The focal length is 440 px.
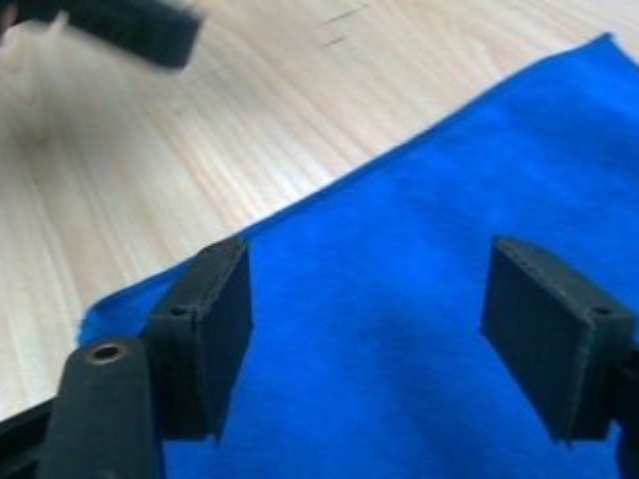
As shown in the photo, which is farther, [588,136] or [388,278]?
[588,136]

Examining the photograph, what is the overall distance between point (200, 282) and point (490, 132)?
6.73 inches

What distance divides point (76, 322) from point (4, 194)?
9.4 centimetres

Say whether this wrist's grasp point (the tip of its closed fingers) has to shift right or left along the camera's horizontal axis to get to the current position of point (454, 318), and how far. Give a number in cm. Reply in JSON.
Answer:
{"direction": "right", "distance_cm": 3.8}

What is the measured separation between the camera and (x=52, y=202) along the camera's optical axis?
217 mm

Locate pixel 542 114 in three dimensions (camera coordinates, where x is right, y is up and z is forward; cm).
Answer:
(10.6, 5.9, 20.2)

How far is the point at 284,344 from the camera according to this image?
0.162 meters

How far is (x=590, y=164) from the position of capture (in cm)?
18.6

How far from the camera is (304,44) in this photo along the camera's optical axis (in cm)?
26.4

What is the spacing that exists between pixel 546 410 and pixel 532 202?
0.422 ft

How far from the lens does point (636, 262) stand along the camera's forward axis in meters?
0.161

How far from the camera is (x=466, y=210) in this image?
183mm

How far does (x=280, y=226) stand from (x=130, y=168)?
9.1 cm

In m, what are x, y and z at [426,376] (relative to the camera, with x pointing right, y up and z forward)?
(0.037, -0.048, 0.150)

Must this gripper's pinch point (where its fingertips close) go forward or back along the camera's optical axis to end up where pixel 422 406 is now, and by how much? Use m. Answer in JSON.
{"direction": "forward", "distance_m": 0.033}

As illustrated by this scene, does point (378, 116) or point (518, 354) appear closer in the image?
point (518, 354)

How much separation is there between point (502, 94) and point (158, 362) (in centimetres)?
20.5

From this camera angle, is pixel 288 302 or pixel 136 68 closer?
pixel 288 302

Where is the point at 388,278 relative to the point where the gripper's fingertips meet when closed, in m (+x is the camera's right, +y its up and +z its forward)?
(0.015, -0.009, 0.060)

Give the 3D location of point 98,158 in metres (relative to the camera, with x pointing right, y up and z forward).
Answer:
(-0.116, 0.042, 0.230)

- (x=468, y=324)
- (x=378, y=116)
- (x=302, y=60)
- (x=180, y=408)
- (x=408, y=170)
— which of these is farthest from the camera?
(x=302, y=60)

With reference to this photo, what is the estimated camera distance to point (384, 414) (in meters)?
0.145

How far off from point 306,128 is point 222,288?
0.159 meters

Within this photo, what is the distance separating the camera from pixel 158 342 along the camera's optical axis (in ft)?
0.225

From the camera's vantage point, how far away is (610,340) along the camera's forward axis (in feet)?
0.206

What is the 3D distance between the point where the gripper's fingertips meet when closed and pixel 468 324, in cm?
6.7

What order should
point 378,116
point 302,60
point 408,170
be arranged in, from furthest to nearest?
point 302,60, point 378,116, point 408,170
